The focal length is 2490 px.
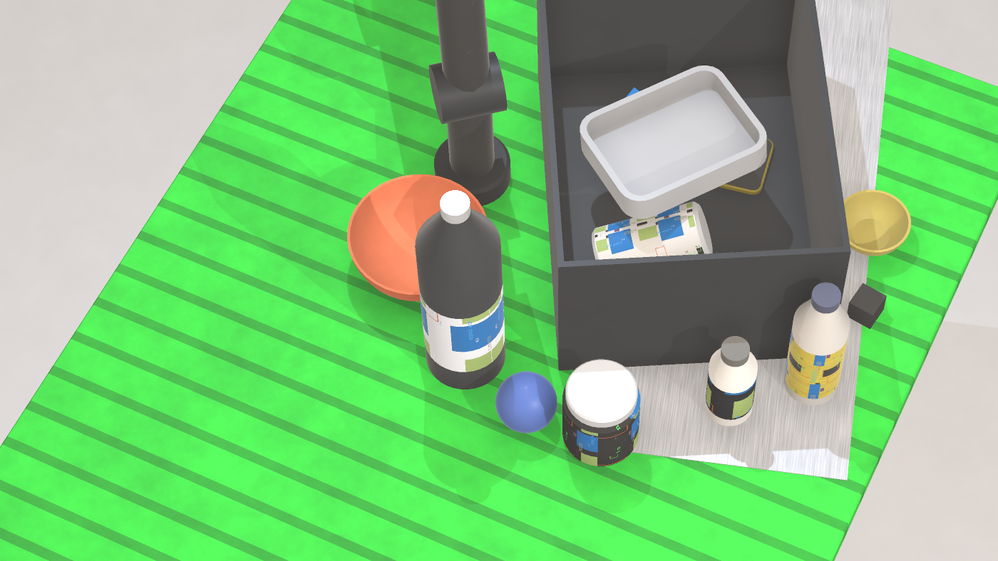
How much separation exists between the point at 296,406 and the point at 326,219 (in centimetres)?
24.2

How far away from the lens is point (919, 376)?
3497 mm

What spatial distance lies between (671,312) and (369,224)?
1.250ft

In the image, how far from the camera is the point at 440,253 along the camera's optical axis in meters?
2.513

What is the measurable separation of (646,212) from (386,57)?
437 millimetres

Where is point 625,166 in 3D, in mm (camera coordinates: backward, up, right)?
(-2745, 126, 140)

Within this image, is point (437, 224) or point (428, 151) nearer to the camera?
point (437, 224)

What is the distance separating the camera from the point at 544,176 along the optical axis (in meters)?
2.864

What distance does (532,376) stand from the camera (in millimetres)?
2660

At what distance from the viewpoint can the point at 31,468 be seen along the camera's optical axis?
268.7cm

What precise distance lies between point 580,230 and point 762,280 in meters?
0.302

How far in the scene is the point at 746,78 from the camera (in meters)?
2.924

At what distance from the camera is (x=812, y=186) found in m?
2.765

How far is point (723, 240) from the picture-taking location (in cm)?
281.0

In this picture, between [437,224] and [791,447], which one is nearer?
[437,224]

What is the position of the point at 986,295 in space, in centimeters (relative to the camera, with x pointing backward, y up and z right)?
(-356.1, -2.2, 69.8)
